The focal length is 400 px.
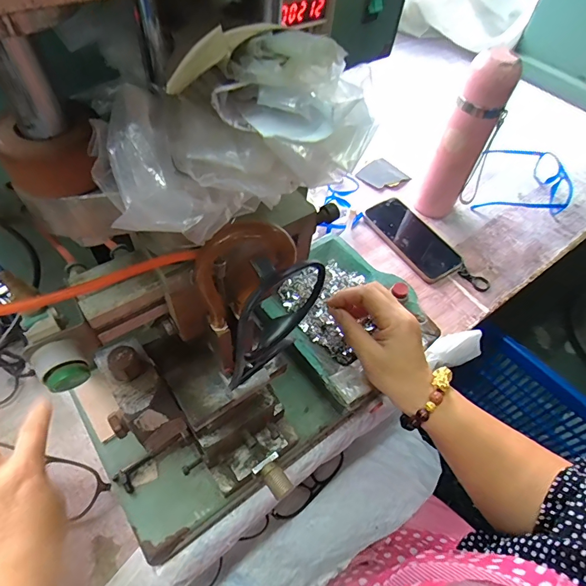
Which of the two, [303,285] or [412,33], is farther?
[412,33]

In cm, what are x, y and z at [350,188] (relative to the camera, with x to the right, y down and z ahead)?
(9.7, -17.6, 66.8)

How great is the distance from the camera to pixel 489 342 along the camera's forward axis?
981 millimetres

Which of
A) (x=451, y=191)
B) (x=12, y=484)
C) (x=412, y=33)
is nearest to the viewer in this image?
(x=12, y=484)

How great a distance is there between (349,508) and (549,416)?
67.8cm

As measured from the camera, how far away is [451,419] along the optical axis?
360 millimetres

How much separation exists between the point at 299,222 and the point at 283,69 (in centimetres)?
11.7

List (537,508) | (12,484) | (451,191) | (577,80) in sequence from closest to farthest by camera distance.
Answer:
(12,484) → (537,508) → (451,191) → (577,80)

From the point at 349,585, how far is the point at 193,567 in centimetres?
14.9

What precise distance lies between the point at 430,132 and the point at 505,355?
606 mm

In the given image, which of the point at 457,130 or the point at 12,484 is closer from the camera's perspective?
the point at 12,484

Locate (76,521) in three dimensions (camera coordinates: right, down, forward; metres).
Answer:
(-0.204, 0.215, 0.373)

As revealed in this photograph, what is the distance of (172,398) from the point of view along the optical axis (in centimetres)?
26.4

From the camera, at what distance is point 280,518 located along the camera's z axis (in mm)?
561

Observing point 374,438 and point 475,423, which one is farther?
point 374,438

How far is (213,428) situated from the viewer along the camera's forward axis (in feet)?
1.038

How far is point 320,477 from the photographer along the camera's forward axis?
1.961ft

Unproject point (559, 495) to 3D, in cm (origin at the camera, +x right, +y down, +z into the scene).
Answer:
(22.2, 16.9, 33.0)

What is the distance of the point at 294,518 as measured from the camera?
56.6 cm

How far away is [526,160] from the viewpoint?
2.421ft

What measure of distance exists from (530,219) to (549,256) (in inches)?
3.28

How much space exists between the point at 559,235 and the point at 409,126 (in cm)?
32.2

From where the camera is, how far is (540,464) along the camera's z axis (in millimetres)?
350
